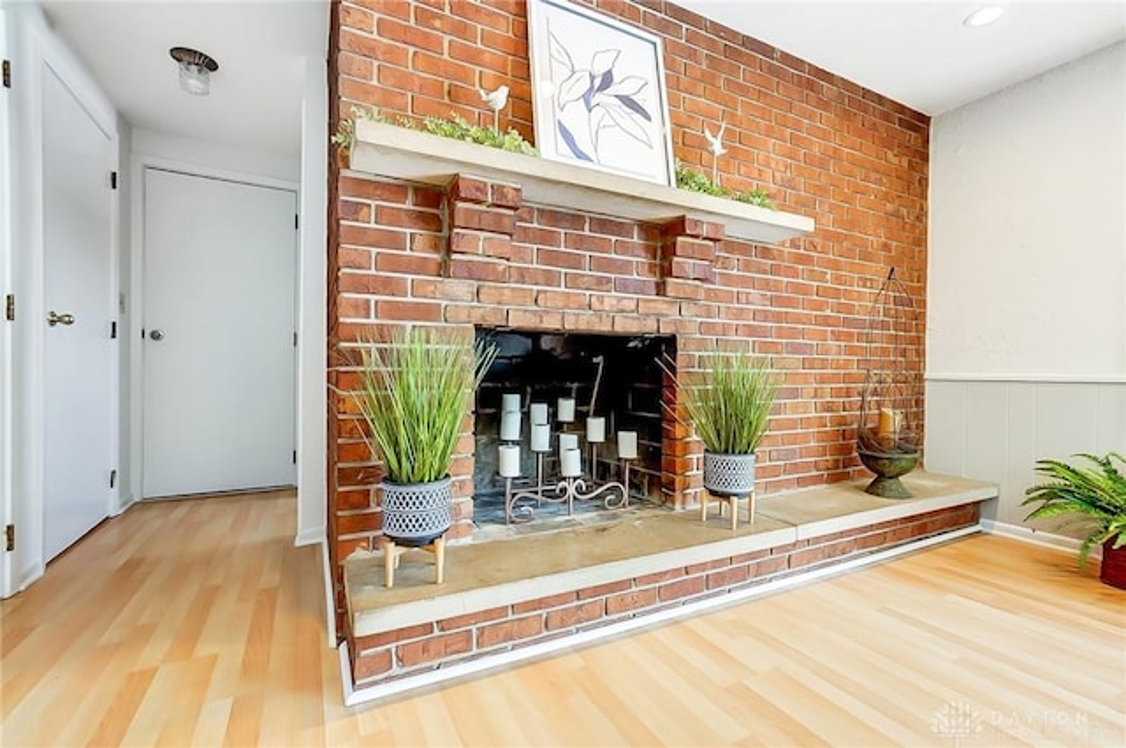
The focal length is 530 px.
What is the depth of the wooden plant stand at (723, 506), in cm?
180.3
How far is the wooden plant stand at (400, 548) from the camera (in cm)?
128.6
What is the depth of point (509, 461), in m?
1.725
